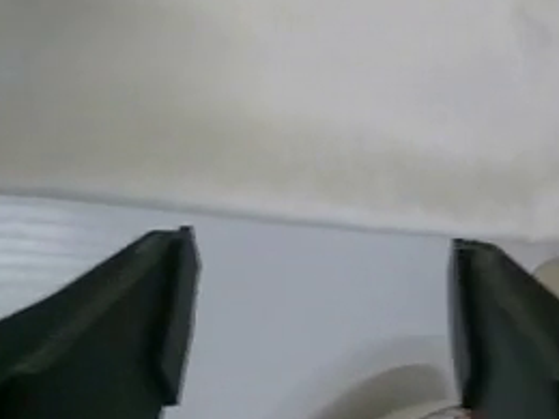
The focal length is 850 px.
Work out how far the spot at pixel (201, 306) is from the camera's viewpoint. about 34.5 centimetres
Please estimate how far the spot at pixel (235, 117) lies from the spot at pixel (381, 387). about 23.3 centimetres
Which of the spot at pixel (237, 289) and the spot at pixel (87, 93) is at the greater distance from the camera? the spot at pixel (237, 289)
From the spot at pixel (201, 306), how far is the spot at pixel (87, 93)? about 11.4 centimetres
